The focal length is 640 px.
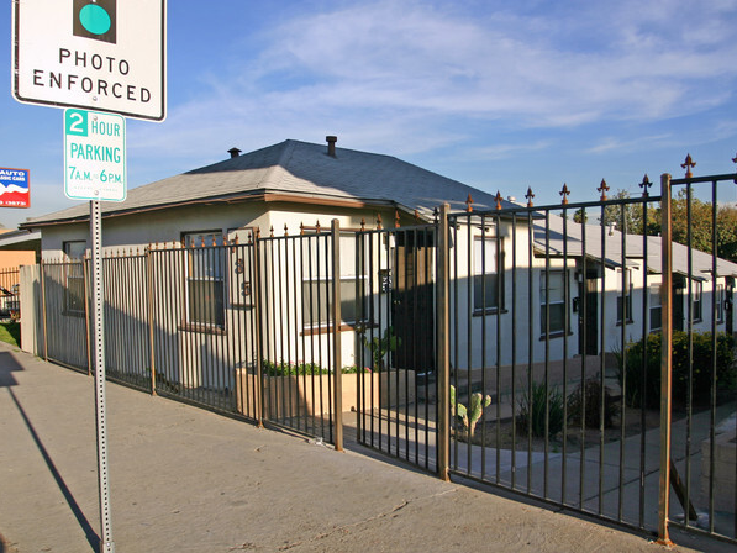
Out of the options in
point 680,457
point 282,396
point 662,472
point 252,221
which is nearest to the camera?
point 662,472

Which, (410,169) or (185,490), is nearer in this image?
(185,490)

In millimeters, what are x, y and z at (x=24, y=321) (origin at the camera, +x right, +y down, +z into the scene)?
(-7823, 1023, 14732)

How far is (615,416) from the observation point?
334 inches

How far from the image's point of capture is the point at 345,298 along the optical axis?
415 inches

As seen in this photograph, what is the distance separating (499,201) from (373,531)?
2547 millimetres

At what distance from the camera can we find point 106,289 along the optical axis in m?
10.8

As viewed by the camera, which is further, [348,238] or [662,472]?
[348,238]

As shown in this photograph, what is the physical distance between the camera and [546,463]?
441cm

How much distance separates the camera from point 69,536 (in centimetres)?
450

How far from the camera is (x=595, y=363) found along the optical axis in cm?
1394

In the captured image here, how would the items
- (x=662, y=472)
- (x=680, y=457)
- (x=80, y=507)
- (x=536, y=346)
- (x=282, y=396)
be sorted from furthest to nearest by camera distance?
(x=536, y=346), (x=282, y=396), (x=680, y=457), (x=80, y=507), (x=662, y=472)

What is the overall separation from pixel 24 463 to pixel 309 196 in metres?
5.29

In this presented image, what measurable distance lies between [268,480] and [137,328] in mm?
5164

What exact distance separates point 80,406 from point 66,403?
16.7 inches

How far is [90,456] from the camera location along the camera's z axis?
255 inches

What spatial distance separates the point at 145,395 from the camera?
9.53 meters

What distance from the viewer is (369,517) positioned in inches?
183

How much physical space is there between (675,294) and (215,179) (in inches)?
525

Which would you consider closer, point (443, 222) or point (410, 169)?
point (443, 222)

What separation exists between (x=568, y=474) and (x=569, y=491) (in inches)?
20.4

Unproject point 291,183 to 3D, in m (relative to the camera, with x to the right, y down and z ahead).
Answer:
(-1.22, -1.49, 10.28)

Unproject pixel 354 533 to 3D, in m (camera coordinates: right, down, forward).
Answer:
(-0.09, 1.75, 4.38)
